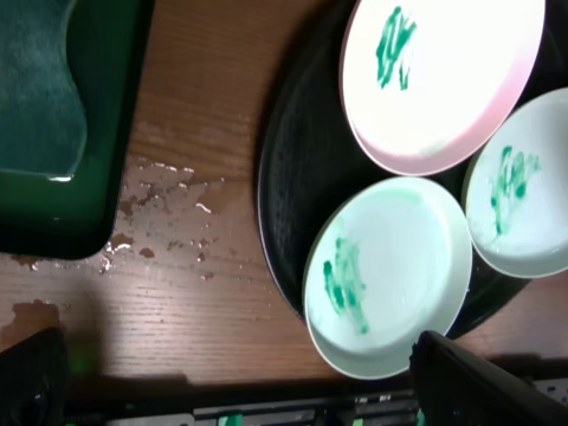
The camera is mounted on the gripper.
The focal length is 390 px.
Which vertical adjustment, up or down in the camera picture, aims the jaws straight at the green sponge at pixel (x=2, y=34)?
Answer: up
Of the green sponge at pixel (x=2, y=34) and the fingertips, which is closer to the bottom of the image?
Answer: the fingertips
